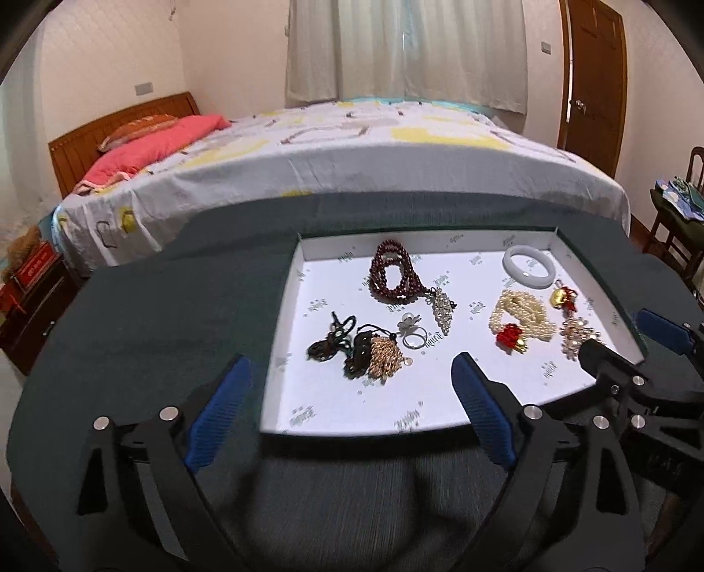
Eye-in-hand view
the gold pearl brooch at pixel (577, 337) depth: 17.8 centimetres
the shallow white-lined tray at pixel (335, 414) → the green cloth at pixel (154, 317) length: 23.8 centimetres
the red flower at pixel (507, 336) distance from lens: 19.7 centimetres
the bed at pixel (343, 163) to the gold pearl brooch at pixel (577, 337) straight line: 46.6 centimetres
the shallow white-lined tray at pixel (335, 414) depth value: 17.2 centimetres
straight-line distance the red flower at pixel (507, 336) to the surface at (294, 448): 18.5 centimetres
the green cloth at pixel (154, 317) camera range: 25.3 centimetres
